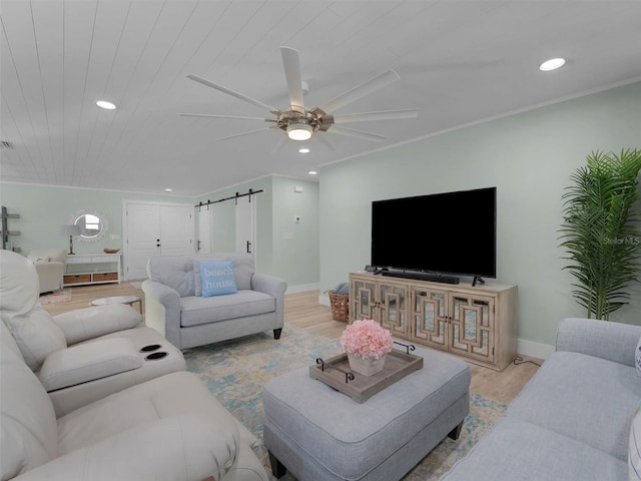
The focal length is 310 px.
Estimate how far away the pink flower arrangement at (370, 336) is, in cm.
151.9
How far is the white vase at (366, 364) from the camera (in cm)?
155.8
